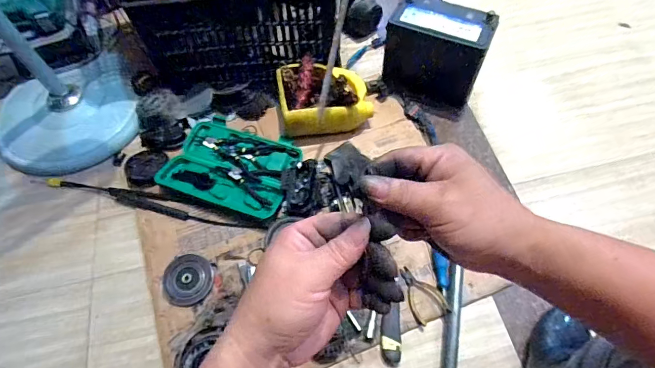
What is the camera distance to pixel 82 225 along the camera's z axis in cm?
89.4

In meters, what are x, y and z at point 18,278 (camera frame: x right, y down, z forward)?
(-0.670, 0.206, 0.846)

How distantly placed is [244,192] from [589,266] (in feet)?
2.363

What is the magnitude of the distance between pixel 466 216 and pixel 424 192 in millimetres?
31

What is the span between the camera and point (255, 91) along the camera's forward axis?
3.352 ft

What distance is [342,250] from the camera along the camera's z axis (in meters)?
0.265

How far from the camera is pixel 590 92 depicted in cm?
105.6

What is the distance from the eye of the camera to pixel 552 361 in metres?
0.631

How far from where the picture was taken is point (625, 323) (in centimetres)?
24.9

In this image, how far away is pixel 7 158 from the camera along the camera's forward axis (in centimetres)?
100.9

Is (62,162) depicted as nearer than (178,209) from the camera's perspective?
No

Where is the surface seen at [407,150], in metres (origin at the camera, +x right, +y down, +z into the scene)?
(0.059, -0.025, 0.287)

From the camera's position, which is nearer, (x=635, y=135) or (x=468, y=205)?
(x=468, y=205)

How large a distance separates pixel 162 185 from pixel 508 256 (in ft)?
2.680

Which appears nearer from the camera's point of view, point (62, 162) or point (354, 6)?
point (62, 162)

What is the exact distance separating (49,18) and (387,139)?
0.962 meters

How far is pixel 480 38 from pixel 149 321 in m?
0.930

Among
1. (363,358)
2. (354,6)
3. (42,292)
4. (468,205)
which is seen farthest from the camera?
(354,6)

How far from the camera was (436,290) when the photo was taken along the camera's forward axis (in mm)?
771

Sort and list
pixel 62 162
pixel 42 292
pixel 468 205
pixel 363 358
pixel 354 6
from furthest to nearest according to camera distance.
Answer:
1. pixel 354 6
2. pixel 62 162
3. pixel 42 292
4. pixel 363 358
5. pixel 468 205

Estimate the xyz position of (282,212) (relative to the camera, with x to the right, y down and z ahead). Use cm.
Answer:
(-10.0, 6.4, 87.1)

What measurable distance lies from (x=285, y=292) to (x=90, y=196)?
871 mm

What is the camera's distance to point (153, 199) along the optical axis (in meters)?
0.905
